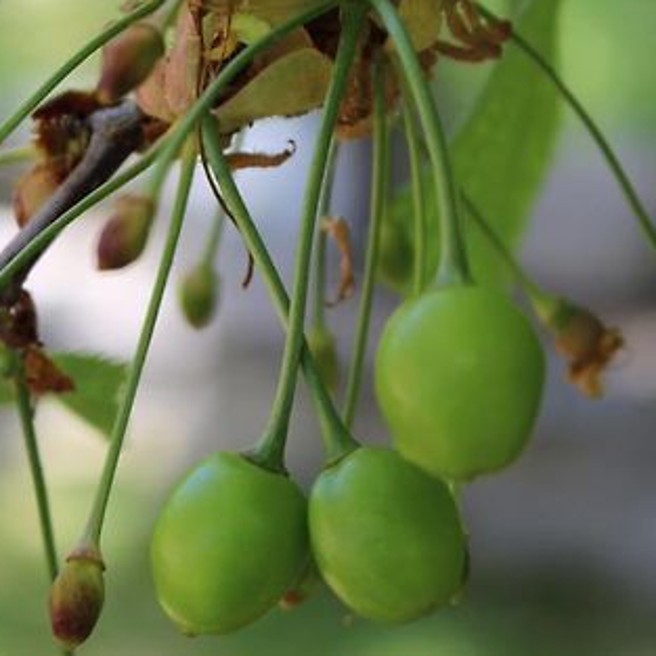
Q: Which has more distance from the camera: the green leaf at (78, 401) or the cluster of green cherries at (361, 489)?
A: The green leaf
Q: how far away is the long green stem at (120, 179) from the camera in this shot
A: Approximately 23.1cm
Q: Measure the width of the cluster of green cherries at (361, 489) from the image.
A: Approximately 3.4cm
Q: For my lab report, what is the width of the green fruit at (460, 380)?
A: Approximately 1.4cm
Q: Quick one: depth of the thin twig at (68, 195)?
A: Approximately 24.1cm
